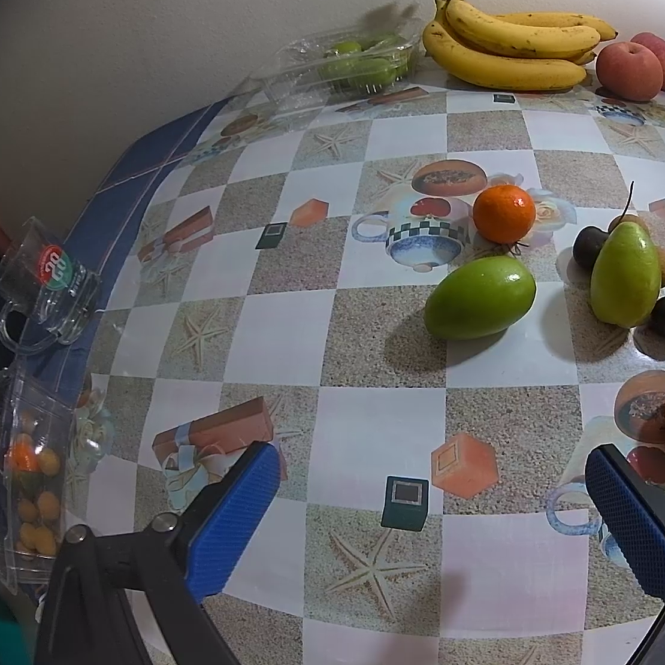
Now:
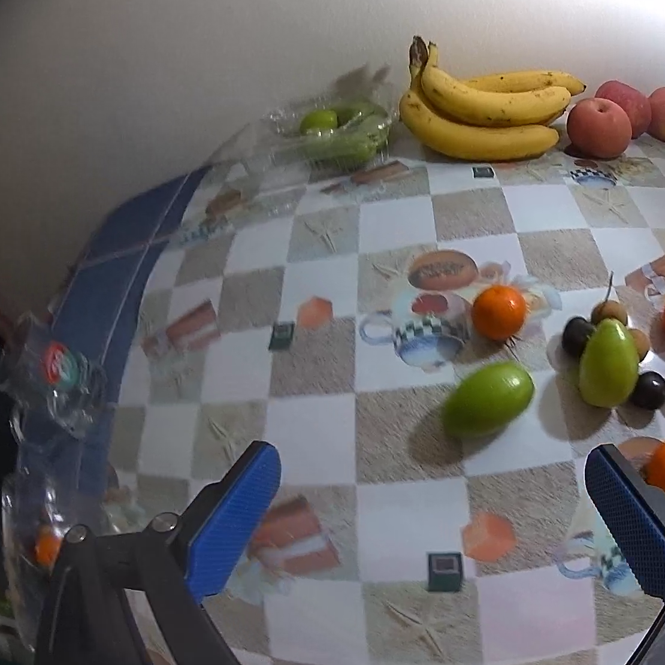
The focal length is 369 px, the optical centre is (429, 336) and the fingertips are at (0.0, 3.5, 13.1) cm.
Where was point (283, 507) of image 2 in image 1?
[239, 408]
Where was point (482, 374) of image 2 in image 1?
[476, 265]
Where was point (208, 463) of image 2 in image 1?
[176, 361]
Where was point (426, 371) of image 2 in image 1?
[418, 270]
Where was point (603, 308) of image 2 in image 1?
[622, 217]
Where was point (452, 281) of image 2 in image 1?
[457, 188]
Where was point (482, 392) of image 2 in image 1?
[474, 283]
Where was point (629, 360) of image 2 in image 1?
[650, 271]
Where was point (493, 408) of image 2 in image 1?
[485, 305]
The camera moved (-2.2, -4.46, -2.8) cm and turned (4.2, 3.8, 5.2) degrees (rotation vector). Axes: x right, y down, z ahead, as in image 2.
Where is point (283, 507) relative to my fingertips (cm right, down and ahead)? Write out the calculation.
In image 1: (239, 408)
Lens distortion: significant, but it mostly cancels in the depth
With the camera's turn undone = (239, 408) rotated by (-4.2, -3.8, -5.2) degrees = (212, 459)
Shift in x = 212 - 283 = -71 px
Pixels from centre = 212 - 429 = -217 px
Depth = (focal length · move right - pixels from centre · move ahead) / shift = (369 · (-2.2) - (-217) · (-2.8)) / (-71) = (-811.8 - 607.6) / (-71) = -1419.4 / (-71) = 20.0 cm
Right of the camera ≈ -9.2 cm
Down from the camera ≈ 10.7 cm
From the fingertips = (right, down, depth) - fingertips = (-9.2, 10.7, 20.0) - (0.0, 3.5, 13.1) = (-9.2, 7.2, 6.9) cm
Between the fingers? no
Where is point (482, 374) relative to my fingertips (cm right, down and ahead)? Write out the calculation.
In image 1: (476, 265)
Lens distortion: small
With the camera's turn undone = (476, 265) rotated by (-4.2, -3.8, -5.2) degrees = (446, 290)
Shift in y = 290 - 374 = -84 px
Pixels from centre = 290 - 336 = -46 px
Depth = (focal length · move down - pixels from centre · move ahead) / shift = (369 · (-4.46) - (-46) · (-2.8)) / (-84) = (-1645.74 - 128.8) / (-84) = -1774.54 / (-84) = 21.1 cm
Right of the camera = (x - centre x) · depth / focal length = (482 - 429) · 21.1 / 369 = 3.0 cm
Down from the camera = (y - centre y) · depth / focal length = (374 - 336) · 21.1 / 369 = 2.2 cm
From the fingertips = (right, down, depth) - fingertips = (3.0, 2.2, 21.1) - (0.0, 3.5, 13.1) = (3.0, -1.3, 8.0) cm
Between the fingers? no
